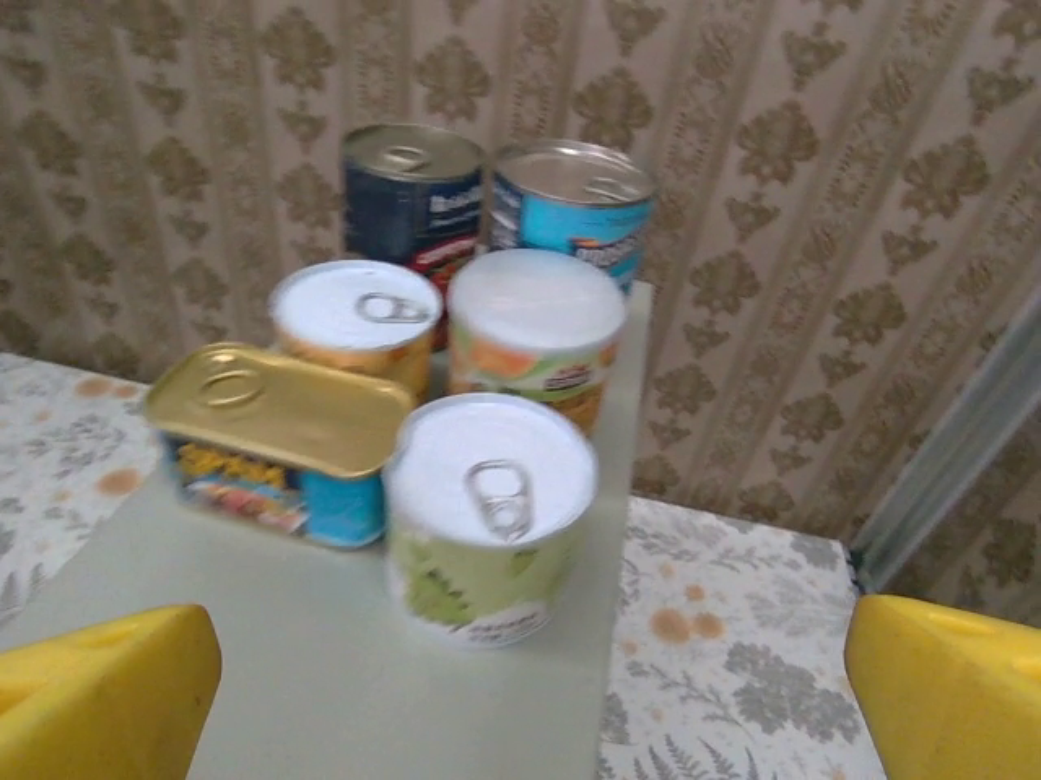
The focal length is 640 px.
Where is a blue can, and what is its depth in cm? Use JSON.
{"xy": [576, 199], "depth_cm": 29.3}
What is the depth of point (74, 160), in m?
0.662
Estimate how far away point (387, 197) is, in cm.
30.2
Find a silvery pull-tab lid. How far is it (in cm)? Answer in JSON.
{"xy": [496, 483], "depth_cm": 22.0}
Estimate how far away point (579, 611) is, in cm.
25.3
